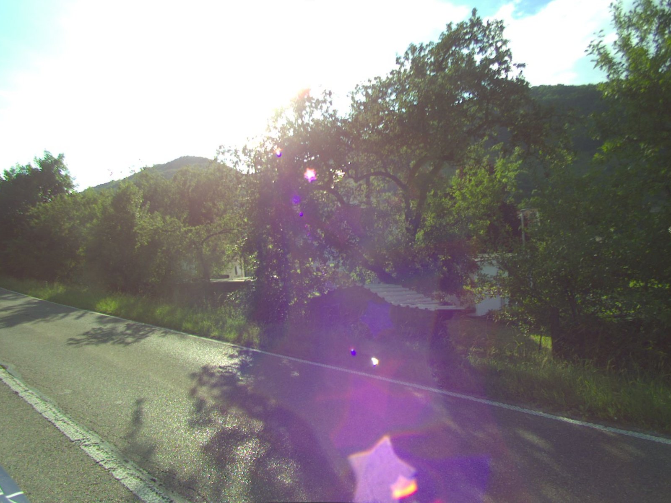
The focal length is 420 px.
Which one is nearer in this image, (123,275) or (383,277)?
(383,277)

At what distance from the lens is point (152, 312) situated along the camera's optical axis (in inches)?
391

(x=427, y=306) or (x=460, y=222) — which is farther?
(x=460, y=222)

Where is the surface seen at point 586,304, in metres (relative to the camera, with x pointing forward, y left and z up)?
(6.43, -3.72, -0.76)

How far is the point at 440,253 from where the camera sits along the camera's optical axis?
38.2ft

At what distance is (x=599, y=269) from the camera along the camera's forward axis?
17.8 ft

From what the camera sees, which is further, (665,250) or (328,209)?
(328,209)

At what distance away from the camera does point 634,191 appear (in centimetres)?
512

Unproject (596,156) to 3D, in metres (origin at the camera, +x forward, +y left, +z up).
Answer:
(6.22, -3.73, 1.33)

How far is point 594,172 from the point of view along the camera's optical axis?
272 inches

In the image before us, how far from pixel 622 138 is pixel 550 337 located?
8704 millimetres

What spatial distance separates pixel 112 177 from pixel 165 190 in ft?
10.4

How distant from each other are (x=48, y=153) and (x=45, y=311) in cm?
2358

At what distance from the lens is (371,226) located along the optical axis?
8.57 m

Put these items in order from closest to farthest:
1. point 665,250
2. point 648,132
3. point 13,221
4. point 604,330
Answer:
1. point 665,250
2. point 648,132
3. point 604,330
4. point 13,221

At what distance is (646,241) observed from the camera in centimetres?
599

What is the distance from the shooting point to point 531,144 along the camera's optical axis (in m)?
8.72

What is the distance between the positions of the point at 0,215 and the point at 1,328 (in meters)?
23.1

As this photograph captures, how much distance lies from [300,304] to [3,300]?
12178 mm

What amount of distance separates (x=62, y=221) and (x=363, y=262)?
21.6 m

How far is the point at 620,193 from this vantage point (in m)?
5.39

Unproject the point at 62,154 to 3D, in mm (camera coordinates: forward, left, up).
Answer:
(30016, 20301, 6983)

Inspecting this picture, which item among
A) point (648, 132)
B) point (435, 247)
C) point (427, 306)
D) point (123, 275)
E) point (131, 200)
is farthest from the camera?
point (131, 200)
